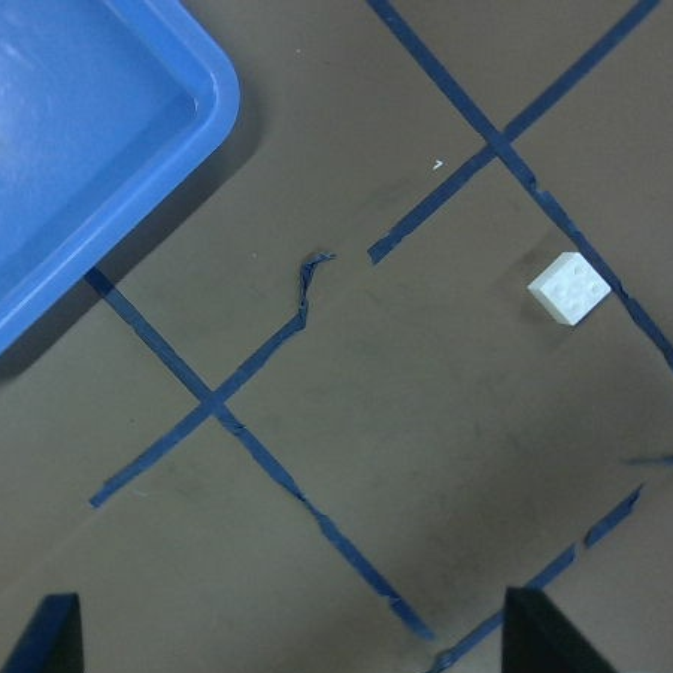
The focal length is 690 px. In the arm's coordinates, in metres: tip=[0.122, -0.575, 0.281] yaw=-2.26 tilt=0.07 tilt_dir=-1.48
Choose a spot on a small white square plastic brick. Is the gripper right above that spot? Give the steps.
Small white square plastic brick: at (570, 287)
Going straight down, the gripper lands at: (236, 420)
Error right in the image ≈ 0.202 m
Error up in the image ≈ 0.080 m
Image right, in the arm's axes = (cos(yaw), sin(yaw)) = (cos(-2.26), sin(-2.26)) = (-0.636, -0.772)
Image up, in the arm's axes = (-sin(yaw), cos(yaw)) = (0.772, -0.636)
Move = error right × image right + error up × image up = 0.202 × (-0.636, -0.772) + 0.080 × (0.772, -0.636) = (-0.067, -0.207) m
New position = tip + move = (0.122, -0.575) + (-0.067, -0.207) = (0.055, -0.782) m
Distance to move = √((-0.067)² + (-0.207)²) = 0.218 m
Lined up (within 0.02 m)? 0.218 ≥ 0.02, so no
